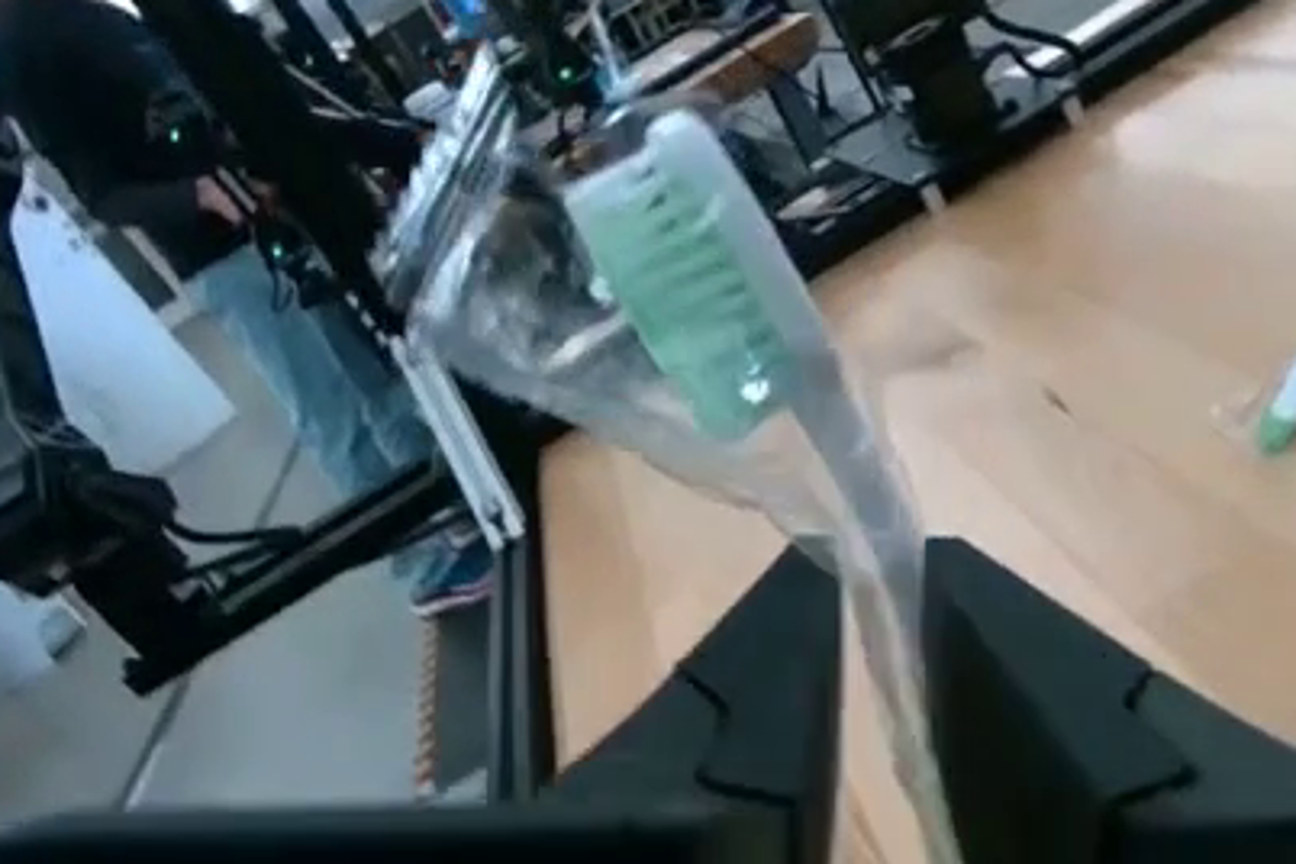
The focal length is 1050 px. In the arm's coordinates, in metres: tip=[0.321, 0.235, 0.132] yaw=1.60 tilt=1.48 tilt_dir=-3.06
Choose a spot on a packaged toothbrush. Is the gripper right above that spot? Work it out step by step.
Packaged toothbrush: at (675, 269)
Where the gripper would land: below the image
Gap right in the image: about -0.006 m
Gap up in the image: about 0.016 m
Image right, in the arm's axes = (cos(yaw), sin(yaw)) = (cos(1.60), sin(1.60)) = (-0.029, 1.000)
Image up, in the arm's axes = (-sin(yaw), cos(yaw)) = (-1.000, -0.029)
Move = gap right * image right + gap up * image up = -0.006 * (-0.029, 1.000) + 0.016 * (-1.000, -0.029) = (-0.016, -0.006) m
Goal = tip + move = (0.321, 0.235) + (-0.016, -0.006) = (0.305, 0.229) m
Length of the move = sqrt((-0.016)^2 + (-0.006)^2) = 0.017 m
Lined up (within 0.02 m)? 0.017 < 0.02, so yes
